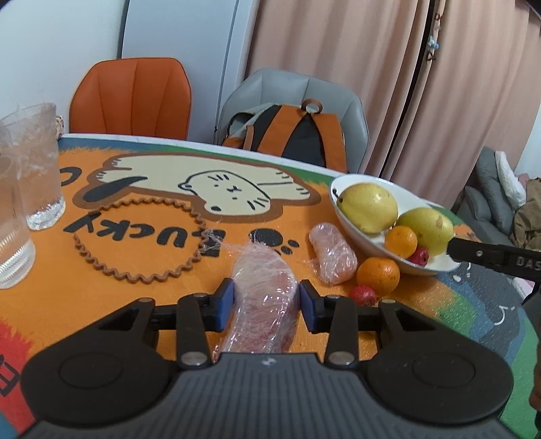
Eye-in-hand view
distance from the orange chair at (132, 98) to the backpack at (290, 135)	63.4 centimetres.
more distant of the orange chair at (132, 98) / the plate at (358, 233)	The orange chair.
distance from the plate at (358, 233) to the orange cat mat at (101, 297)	24.3 centimetres.
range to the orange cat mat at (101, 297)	16.5 centimetres.
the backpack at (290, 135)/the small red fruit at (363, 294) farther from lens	The backpack.
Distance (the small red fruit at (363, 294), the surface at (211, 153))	34.4 centimetres.
